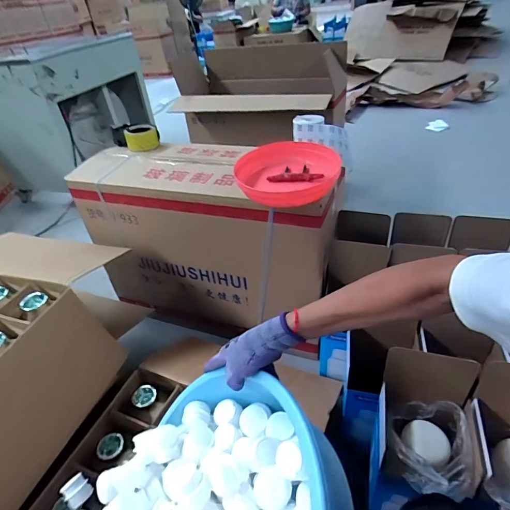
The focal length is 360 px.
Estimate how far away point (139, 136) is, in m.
1.090
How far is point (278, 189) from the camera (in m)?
0.753
